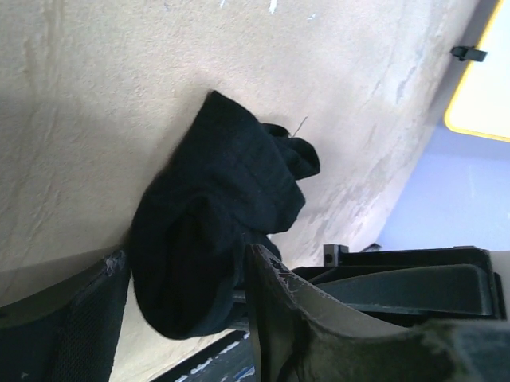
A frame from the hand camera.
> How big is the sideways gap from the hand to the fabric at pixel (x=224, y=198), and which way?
0.5 inches to the right, approximately.
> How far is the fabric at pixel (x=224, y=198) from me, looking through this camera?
Around 6.1 inches.
